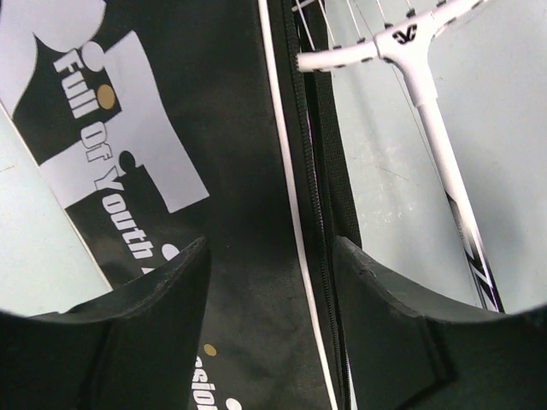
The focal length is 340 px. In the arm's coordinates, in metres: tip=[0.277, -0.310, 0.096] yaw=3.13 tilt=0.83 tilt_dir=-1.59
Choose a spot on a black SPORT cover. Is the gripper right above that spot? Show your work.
Black SPORT cover: at (138, 102)
Spot straight below the gripper: (272, 243)
Gap right in the image ≈ -0.064 m
Gap up in the image ≈ 0.069 m
Image right, in the arm's axes = (cos(yaw), sin(yaw)) = (cos(3.13), sin(3.13)) = (-1.000, 0.012)
Image up, in the arm's axes = (-sin(yaw), cos(yaw)) = (-0.012, -1.000)
Move = gap right × image right + gap up × image up = -0.064 × (-1.000, 0.012) + 0.069 × (-0.012, -1.000) = (0.063, -0.070) m
Goal = tip + move = (0.277, -0.310) + (0.063, -0.070) = (0.340, -0.380) m
Distance to move = √(0.063² + (-0.070)²) = 0.094 m
Lined up (within 0.02 m)? 0.094 ≥ 0.02, so no
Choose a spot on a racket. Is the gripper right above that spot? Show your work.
Racket: at (402, 44)
Spot straight below the gripper: (272, 243)
Gap right in the image ≈ 0.047 m
Gap up in the image ≈ 0.077 m
Image right, in the arm's axes = (cos(yaw), sin(yaw)) = (cos(3.13), sin(3.13)) = (-1.000, 0.012)
Image up, in the arm's axes = (-sin(yaw), cos(yaw)) = (-0.012, -1.000)
Move = gap right × image right + gap up × image up = 0.047 × (-1.000, 0.012) + 0.077 × (-0.012, -1.000) = (-0.048, -0.076) m
Goal = tip + move = (0.277, -0.310) + (-0.048, -0.076) = (0.229, -0.386) m
Distance to move = √((-0.048)² + (-0.076)²) = 0.090 m
Lined up (within 0.02 m)? 0.090 ≥ 0.02, so no
